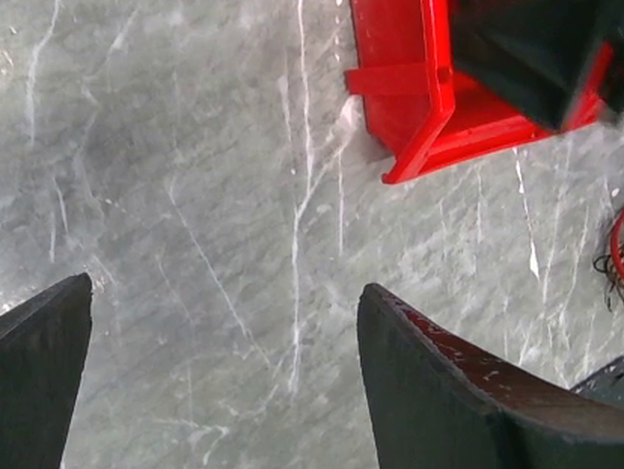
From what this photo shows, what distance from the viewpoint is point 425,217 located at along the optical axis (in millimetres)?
376

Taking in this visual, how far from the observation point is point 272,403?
348 mm

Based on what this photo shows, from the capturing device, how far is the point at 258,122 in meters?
0.311

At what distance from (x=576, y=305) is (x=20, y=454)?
17.10 inches

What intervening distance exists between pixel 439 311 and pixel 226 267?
0.504 feet

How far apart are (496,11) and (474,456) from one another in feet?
0.723

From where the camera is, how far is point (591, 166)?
43.7 centimetres

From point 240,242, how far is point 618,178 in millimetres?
297

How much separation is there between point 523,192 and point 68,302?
13.69 inches

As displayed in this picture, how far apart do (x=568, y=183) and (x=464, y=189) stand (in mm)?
92

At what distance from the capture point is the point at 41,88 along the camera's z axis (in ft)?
0.844

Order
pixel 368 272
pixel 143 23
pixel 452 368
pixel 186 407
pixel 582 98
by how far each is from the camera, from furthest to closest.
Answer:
pixel 368 272, pixel 186 407, pixel 143 23, pixel 582 98, pixel 452 368

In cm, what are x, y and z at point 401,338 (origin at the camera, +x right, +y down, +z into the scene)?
(1.6, 1.9, 11.0)

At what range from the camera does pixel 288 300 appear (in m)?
0.340

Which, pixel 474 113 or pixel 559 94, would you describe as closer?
pixel 559 94

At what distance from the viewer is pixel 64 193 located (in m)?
0.271

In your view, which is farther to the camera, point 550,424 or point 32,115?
point 32,115

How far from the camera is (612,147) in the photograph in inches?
17.48

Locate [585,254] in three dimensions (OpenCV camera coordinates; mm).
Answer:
(198, 14, 452)

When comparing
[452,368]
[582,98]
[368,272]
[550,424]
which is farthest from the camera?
[368,272]

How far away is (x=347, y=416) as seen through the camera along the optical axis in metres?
0.377

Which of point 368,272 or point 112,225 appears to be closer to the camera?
point 112,225

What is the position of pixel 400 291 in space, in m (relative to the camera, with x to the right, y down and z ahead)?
(0.054, 0.036, 0.377)
